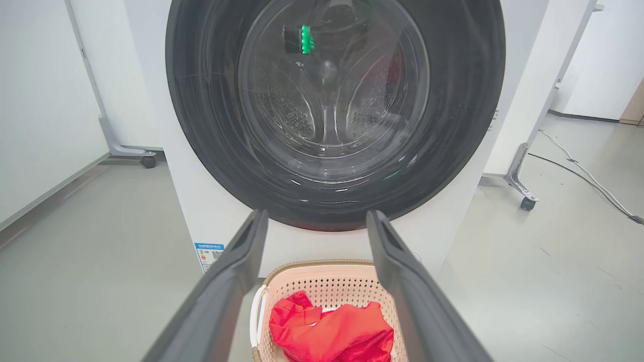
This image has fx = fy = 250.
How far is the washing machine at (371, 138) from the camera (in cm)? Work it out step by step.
Real size ≈ 55.7 cm
Opposite edges: (163, 138), (495, 138)
Apparent size = 495 - 163 = 332 px
Distance from the camera = focal length · real size / apparent size = 250 · 55.7 / 332 = 41.9 cm
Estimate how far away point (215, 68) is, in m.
0.353
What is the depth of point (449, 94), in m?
0.351
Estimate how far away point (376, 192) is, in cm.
43.1
